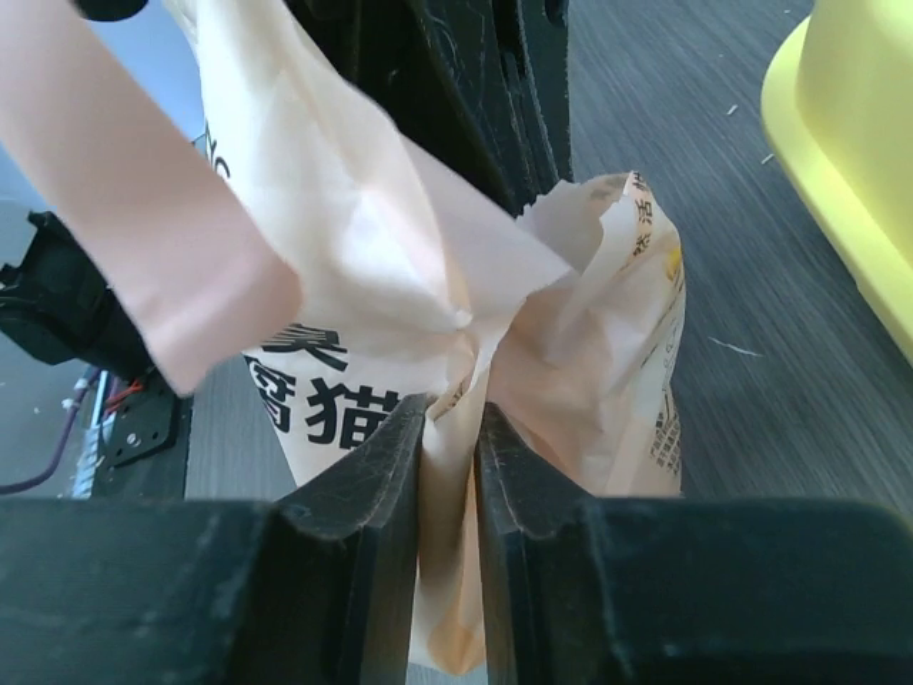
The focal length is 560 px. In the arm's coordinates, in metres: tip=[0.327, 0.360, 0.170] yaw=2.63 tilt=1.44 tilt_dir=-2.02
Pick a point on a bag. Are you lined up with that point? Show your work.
Bag: at (544, 314)
Spot straight below the gripper: (448, 409)
Gap right in the image ≈ 0.031 m
Gap up in the image ≈ 0.017 m
Image right, in the arm's axes = (cos(yaw), sin(yaw)) = (cos(2.63), sin(2.63)) = (-0.872, 0.490)
Image up, in the arm's axes = (-sin(yaw), cos(yaw)) = (-0.490, -0.872)
Move = gap right × image right + gap up × image up = 0.031 × (-0.872, 0.490) + 0.017 × (-0.490, -0.872) = (-0.035, 0.000) m
Target = tip + move = (0.327, 0.360) + (-0.035, 0.000) = (0.292, 0.360) m
Length of the move = √((-0.035)² + 0.000²) = 0.035 m
Lined up (within 0.02 m)? 0.035 ≥ 0.02, so no
